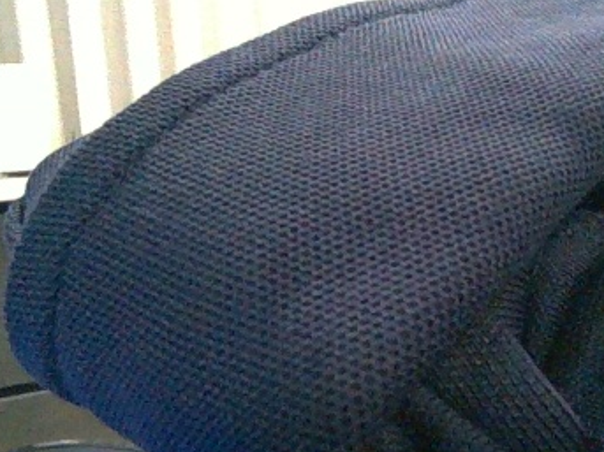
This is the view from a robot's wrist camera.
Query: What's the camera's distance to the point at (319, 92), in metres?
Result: Along the camera's viewing axis, the point at (319, 92) is 0.077 metres out.
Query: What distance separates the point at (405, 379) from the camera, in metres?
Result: The point at (405, 379) lies at roughly 0.060 metres from the camera.
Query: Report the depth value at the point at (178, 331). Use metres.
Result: Measured from the camera, the point at (178, 331) is 0.066 metres away.
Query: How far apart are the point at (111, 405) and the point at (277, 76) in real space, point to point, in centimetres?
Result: Taking depth into account, the point at (111, 405) and the point at (277, 76) are 3.9 centimetres apart.
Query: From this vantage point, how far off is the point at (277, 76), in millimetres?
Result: Measured from the camera, the point at (277, 76) is 79 millimetres away.
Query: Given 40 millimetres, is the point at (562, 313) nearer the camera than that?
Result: no
